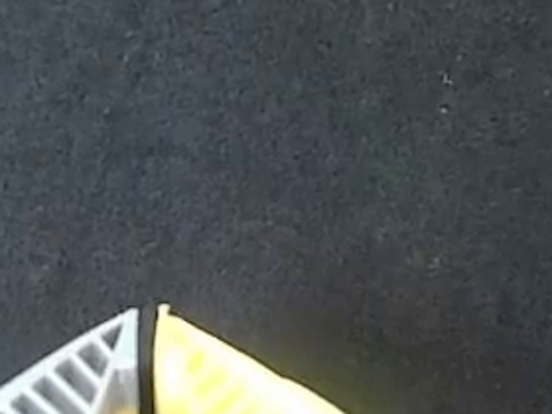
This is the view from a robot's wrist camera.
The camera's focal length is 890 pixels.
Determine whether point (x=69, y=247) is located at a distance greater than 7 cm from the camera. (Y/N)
Y
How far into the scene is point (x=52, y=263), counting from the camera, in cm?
That's 17.3 cm.
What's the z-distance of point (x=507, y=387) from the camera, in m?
It's about 0.181 m away.
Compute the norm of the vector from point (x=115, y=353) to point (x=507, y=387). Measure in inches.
roughly 3.6 in
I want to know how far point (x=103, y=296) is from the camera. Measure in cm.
Its depth is about 17.3 cm.
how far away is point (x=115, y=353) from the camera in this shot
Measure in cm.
12.0 cm.
